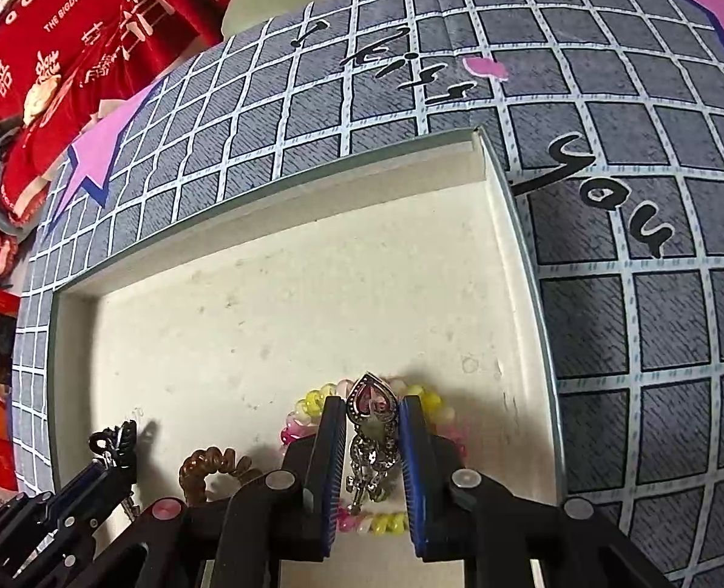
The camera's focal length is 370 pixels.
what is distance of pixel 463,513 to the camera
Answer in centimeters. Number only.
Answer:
6.7
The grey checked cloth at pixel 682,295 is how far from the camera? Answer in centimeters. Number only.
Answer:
10.6
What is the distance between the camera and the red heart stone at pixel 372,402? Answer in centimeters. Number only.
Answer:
12.5
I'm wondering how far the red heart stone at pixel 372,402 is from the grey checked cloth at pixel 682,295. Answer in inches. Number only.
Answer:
5.1
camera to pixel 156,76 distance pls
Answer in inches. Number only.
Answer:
25.0
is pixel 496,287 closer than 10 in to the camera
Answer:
Yes.
